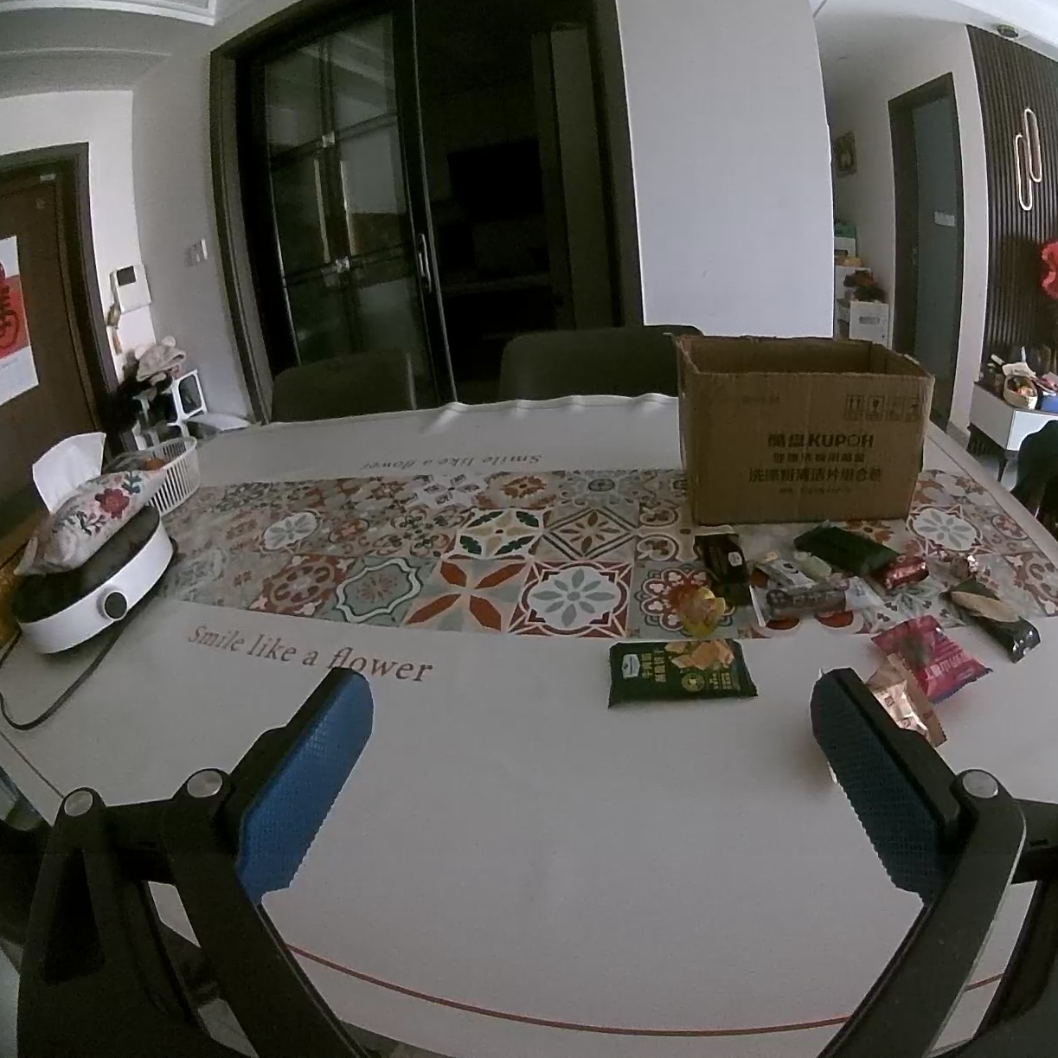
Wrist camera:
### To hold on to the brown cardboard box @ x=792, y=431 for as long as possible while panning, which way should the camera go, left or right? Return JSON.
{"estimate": "right"}

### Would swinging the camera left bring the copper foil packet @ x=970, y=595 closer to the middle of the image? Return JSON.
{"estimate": "no"}

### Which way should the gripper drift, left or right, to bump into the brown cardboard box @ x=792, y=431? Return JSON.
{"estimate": "right"}

